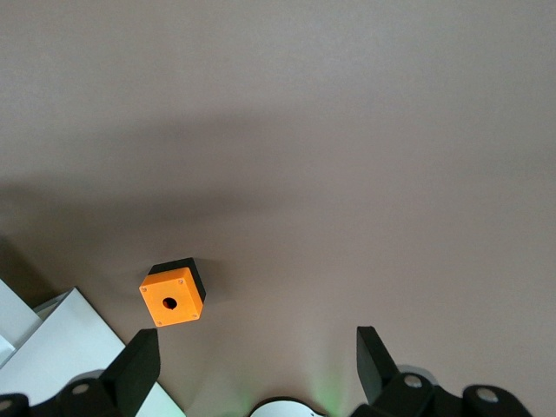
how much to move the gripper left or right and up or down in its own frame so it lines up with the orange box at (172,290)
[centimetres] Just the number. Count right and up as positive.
(-14.8, -10.0)
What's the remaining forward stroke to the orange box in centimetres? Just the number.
33.2
